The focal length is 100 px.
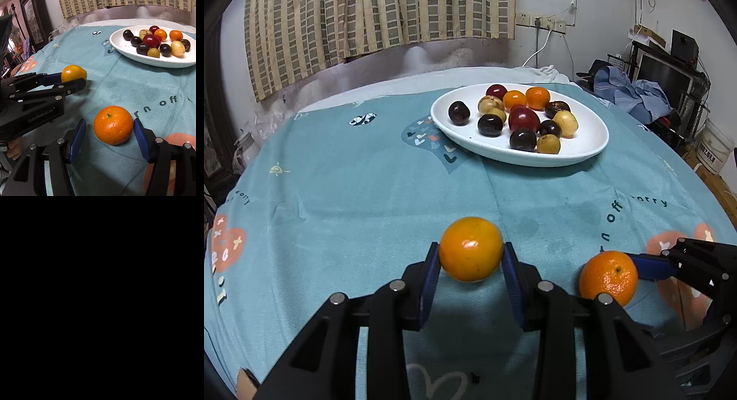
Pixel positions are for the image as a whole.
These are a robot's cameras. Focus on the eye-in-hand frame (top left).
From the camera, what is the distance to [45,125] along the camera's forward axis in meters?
0.158

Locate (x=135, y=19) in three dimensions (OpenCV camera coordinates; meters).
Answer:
(0.207, -0.473, 0.450)

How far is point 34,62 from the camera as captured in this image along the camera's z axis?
1.179 feet

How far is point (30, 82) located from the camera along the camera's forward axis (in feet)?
0.429

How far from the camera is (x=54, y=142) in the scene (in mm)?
74

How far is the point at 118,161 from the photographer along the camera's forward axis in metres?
0.096

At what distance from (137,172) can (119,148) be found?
3.6cm

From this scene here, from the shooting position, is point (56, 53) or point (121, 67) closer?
point (121, 67)

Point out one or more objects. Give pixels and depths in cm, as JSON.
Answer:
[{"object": "tangerine", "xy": [113, 125], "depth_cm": 9.7}]

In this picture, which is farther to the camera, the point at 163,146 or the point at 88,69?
the point at 88,69

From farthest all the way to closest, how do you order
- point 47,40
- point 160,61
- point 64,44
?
point 47,40
point 64,44
point 160,61

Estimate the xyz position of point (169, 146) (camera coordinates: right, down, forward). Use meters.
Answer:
(0.054, 0.039, 0.060)

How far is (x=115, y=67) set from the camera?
199 mm

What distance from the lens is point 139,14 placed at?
2.336 ft

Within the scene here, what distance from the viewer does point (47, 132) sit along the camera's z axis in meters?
0.148

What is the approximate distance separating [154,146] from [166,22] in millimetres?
611

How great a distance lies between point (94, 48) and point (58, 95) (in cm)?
22.8

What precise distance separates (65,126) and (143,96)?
0.413 ft
